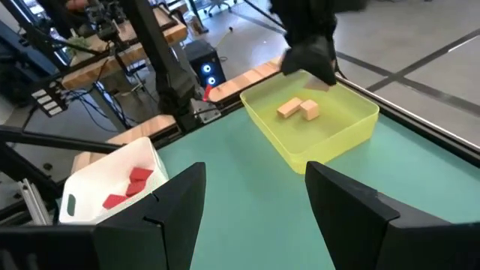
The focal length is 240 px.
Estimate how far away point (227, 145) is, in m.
0.569
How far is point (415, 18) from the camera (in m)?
2.423
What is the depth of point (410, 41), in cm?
216.9
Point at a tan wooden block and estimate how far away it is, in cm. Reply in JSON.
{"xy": [290, 107], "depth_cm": 57.5}
